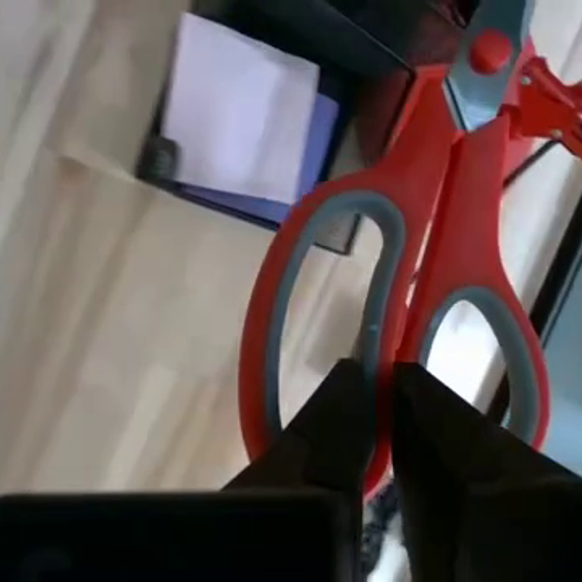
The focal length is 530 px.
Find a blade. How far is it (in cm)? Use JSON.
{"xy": [468, 88], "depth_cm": 12.4}
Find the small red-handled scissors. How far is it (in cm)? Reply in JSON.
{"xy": [429, 191], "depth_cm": 11.9}
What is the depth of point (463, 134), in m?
0.124
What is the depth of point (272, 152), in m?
0.283
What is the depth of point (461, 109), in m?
0.123
